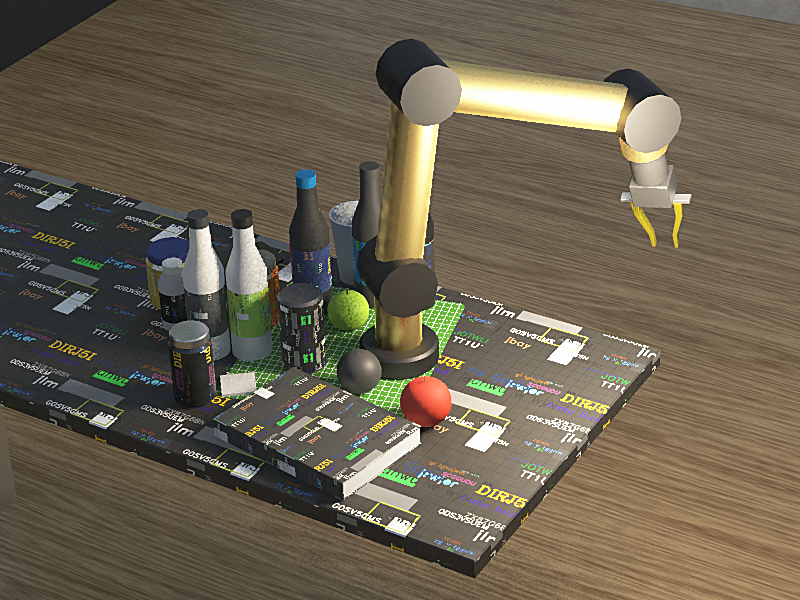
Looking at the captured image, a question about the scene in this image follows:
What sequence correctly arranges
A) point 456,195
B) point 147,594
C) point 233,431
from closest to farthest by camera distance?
point 233,431, point 147,594, point 456,195

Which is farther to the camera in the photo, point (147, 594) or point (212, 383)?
point (147, 594)

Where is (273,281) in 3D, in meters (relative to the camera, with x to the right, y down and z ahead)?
(-0.189, -0.028, 2.784)

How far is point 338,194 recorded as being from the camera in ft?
16.09

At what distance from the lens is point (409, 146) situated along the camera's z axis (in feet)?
8.31

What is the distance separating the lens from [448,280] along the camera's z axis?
4.51 m

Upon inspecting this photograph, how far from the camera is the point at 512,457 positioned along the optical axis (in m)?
2.53

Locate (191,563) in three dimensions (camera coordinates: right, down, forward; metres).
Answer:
(-0.406, 0.513, 3.622)

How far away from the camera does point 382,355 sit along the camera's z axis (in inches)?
105.82

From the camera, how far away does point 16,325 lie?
2851 millimetres

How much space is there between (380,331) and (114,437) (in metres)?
0.41

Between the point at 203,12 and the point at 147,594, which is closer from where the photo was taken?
the point at 147,594

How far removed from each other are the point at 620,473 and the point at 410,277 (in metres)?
1.35

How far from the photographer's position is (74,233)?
3.09 metres

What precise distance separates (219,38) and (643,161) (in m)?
3.34

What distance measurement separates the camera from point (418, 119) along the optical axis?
8.191ft

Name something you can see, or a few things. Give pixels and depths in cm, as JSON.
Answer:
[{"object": "book", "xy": [318, 432], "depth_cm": 253.8}, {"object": "ball", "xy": [359, 371], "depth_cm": 262.7}]

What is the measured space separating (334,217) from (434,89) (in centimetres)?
47.8
